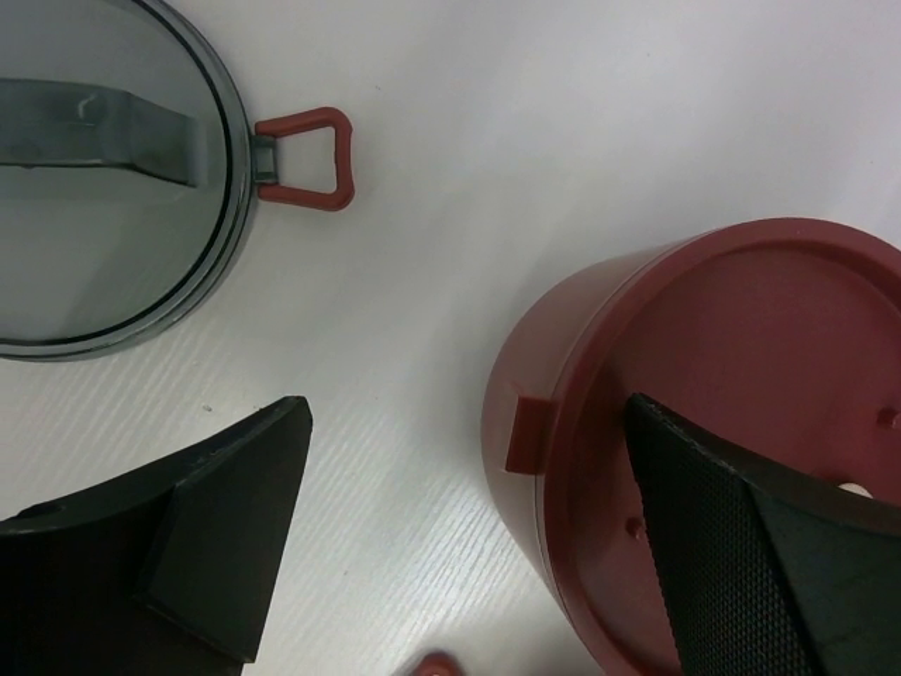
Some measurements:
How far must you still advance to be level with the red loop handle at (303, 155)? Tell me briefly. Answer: I'd say 11.1 cm.
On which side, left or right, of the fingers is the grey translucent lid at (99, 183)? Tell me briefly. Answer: My answer: left.
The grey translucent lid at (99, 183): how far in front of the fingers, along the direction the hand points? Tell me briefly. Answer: It's 8.3 cm.
